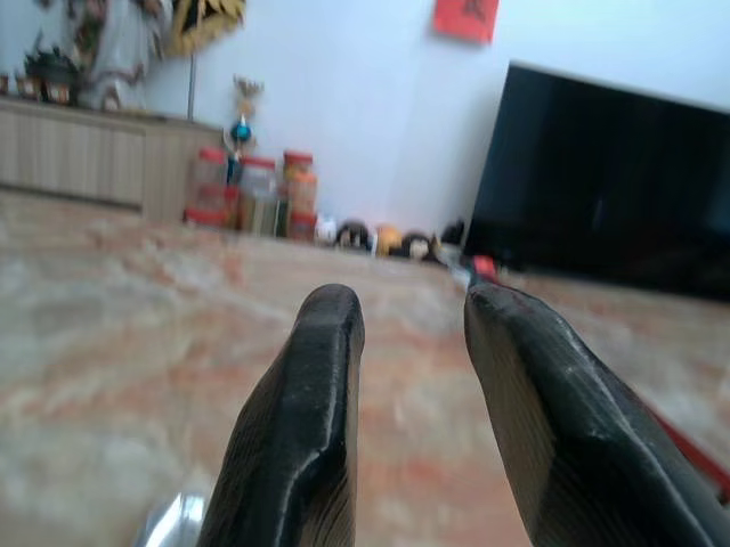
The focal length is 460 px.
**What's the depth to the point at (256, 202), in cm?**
Around 122.5 cm

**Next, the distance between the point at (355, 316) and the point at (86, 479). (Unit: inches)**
Around 9.7 in

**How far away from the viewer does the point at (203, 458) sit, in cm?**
Around 27.6 cm

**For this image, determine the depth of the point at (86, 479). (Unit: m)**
Around 0.248 m

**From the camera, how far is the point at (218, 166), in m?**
Around 1.182 m

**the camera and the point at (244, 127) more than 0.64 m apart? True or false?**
True

